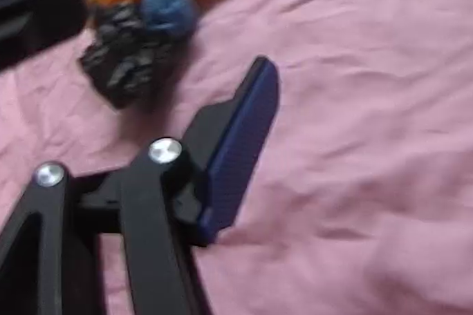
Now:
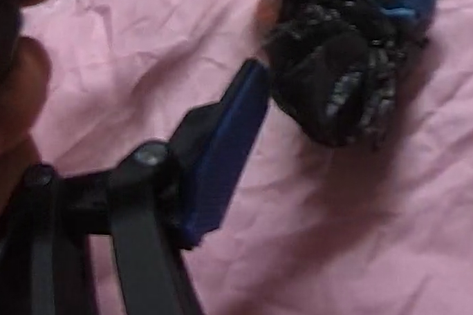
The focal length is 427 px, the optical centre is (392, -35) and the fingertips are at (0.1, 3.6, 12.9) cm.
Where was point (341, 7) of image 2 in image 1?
[124, 25]
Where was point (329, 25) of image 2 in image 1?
[113, 36]
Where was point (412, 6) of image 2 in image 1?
[173, 21]
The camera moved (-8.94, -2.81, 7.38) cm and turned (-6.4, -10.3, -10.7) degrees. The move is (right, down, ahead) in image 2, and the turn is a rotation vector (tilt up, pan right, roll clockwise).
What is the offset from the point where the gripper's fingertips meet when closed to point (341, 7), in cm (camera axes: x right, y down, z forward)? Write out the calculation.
Match in image 1: (124, 25)
Lens distortion: too large to triangulate
Depth: about 13.7 cm
Right of the camera = (x - centre x) * depth / focal length = (341 - 392) * 13.7 / 427 = -1.6 cm
Down from the camera = (y - centre y) * depth / focal length = (7 - (-35)) * 13.7 / 427 = 1.3 cm
From the fingertips = (right, down, depth) - fingertips = (-1.6, 1.3, 13.7) - (0.1, 3.6, 12.9) = (-1.7, -2.3, 0.8) cm
Would closing now pinch that exact spot? no
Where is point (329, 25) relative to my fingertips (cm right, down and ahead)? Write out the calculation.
Match in image 1: (113, 36)
Lens distortion: too large to triangulate
Depth: about 12.9 cm
Right of the camera = (x - centre x) * depth / focal length = (329 - 392) * 12.9 / 427 = -1.9 cm
Down from the camera = (y - centre y) * depth / focal length = (25 - (-35)) * 12.9 / 427 = 1.8 cm
From the fingertips = (right, down, depth) - fingertips = (-1.9, 1.8, 12.9) - (0.1, 3.6, 12.9) = (-2.0, -1.8, 0.0) cm
Would closing now pinch that exact spot? maybe
